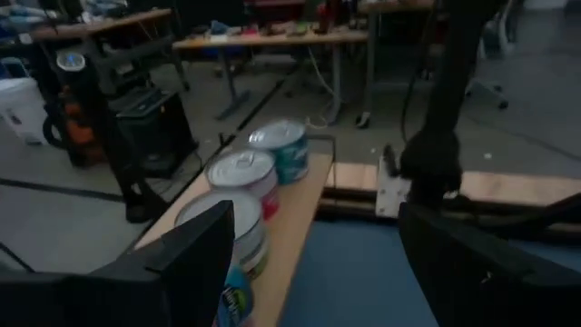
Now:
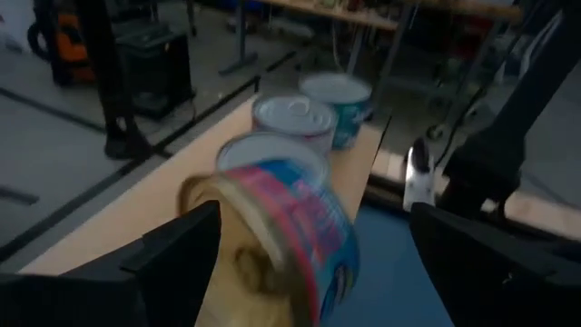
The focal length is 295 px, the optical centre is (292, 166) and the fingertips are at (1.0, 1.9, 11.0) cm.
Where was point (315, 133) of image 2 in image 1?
[254, 180]
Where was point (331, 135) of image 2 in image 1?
[272, 177]
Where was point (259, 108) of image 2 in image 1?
[211, 171]
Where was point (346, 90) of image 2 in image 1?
[285, 133]
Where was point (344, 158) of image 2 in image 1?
[298, 189]
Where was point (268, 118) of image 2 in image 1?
[218, 177]
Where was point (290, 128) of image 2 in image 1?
[236, 181]
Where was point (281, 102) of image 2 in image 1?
[230, 160]
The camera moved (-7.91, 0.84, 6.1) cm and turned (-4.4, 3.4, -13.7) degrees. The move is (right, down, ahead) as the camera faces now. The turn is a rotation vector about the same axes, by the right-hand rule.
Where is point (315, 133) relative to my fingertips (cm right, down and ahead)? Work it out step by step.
In image 1: (254, 180)
Lens distortion: small
Without the rotation = (254, 180) rotated by (4.4, -3.4, 13.7) degrees = (237, 146)
Disparity in x = 237 - 315 = -78 px
Pixels from centre = 237 - 292 = -55 px
Depth = (focal length * move right - pixels from centre * move ahead) / disparity = (295 * (-7.91) - (-55) * 6.1) / (-78) = (-2333.45 - (-335.5)) / (-78) = -1997.95 / (-78) = 25.6 cm
Right of the camera = (x - centre x) * depth / focal length = (315 - 292) * 25.6 / 295 = 2.0 cm
Down from the camera = (y - centre y) * depth / focal length = (133 - 166) * 25.6 / 295 = -2.9 cm
From the fingertips = (right, down, depth) - fingertips = (2.0, -2.9, 25.6) - (1.0, 1.9, 11.0) = (1.0, -4.8, 14.6) cm
Between the fingers? no
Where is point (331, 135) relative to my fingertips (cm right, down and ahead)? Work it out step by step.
In image 1: (272, 177)
Lens distortion: small
Without the rotation = (272, 177) rotated by (4.4, -3.4, 13.7) degrees = (255, 147)
Disparity in x = 255 - 331 = -76 px
Pixels from centre = 255 - 292 = -37 px
Depth = (focal length * move right - pixels from centre * move ahead) / disparity = (295 * (-7.91) - (-37) * 6.1) / (-76) = (-2333.45 - (-225.7)) / (-76) = -2107.75 / (-76) = 27.7 cm
Right of the camera = (x - centre x) * depth / focal length = (331 - 292) * 27.7 / 295 = 3.7 cm
Down from the camera = (y - centre y) * depth / focal length = (135 - 166) * 27.7 / 295 = -2.9 cm
From the fingertips = (right, down, depth) - fingertips = (3.7, -2.9, 27.7) - (1.0, 1.9, 11.0) = (2.7, -4.8, 16.7) cm
Between the fingers? no
